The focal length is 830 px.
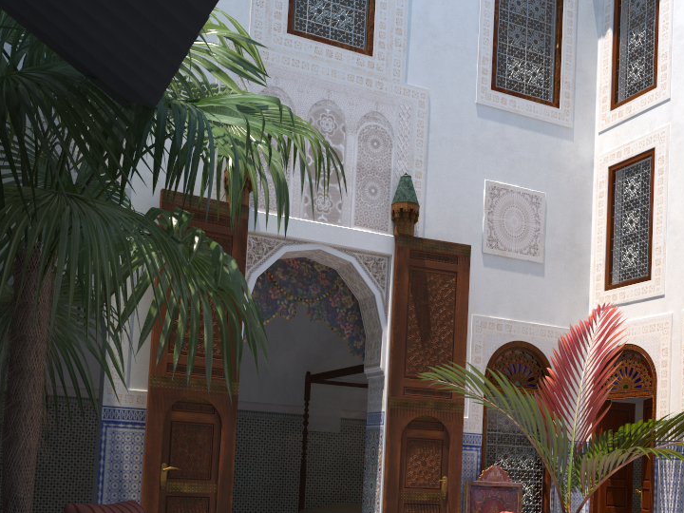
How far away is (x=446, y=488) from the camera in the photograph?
5.63 m

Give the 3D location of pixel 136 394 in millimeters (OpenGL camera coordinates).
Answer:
(-1250, -828, -4978)

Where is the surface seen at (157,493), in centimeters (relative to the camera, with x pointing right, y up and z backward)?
(-110, -140, -479)

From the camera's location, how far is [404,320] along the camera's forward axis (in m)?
5.78

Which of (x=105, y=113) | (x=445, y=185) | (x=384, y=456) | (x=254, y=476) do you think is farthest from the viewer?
(x=254, y=476)

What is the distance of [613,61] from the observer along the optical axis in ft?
22.7

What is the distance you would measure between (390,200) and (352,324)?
90cm

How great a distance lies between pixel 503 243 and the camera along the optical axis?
6364 mm

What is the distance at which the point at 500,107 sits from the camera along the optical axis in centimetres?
659

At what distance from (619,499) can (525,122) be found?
117 inches

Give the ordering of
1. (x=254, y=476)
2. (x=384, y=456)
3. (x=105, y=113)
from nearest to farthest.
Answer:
(x=105, y=113)
(x=384, y=456)
(x=254, y=476)

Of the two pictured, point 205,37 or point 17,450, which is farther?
point 205,37

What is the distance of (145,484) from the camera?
15.6ft

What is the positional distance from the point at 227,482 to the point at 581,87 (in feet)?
13.9

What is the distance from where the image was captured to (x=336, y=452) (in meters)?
8.41

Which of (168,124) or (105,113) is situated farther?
(168,124)

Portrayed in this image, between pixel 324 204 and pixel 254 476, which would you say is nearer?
pixel 324 204

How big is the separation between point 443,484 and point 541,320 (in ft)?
5.08

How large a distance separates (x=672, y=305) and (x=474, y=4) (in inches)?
105

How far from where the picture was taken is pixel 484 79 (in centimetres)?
657

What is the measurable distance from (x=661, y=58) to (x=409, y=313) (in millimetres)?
2641

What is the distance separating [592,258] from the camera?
22.0 feet

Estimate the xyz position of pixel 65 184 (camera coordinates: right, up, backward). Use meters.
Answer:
(-1.47, 0.37, -4.55)
